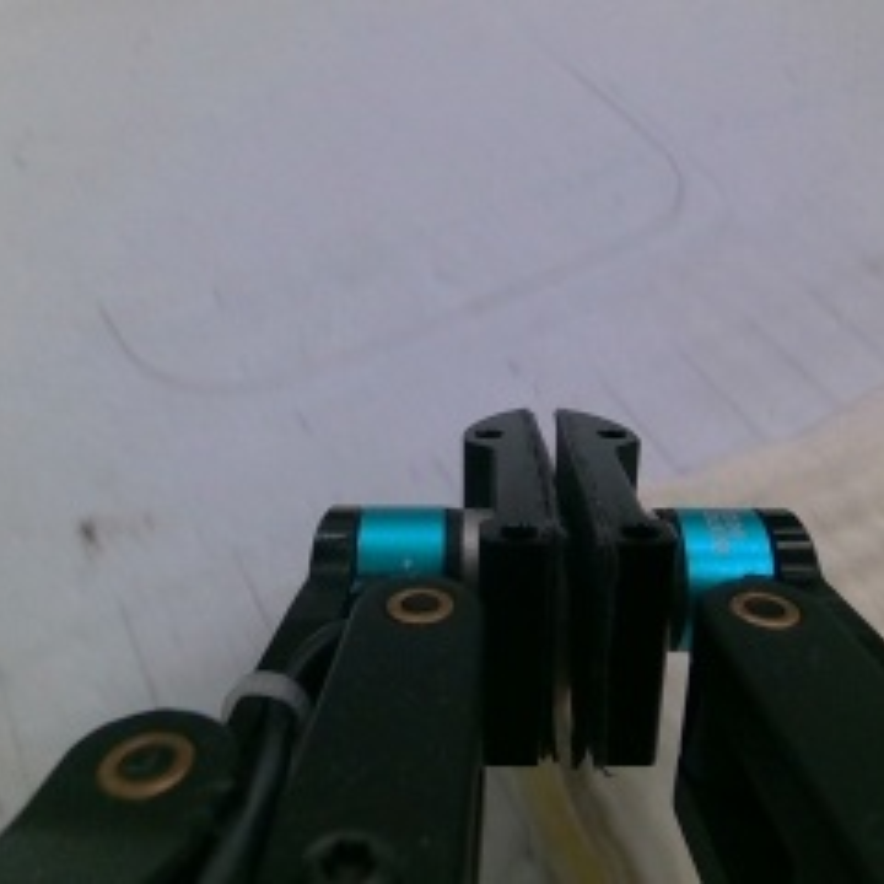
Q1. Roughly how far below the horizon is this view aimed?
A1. 54 deg

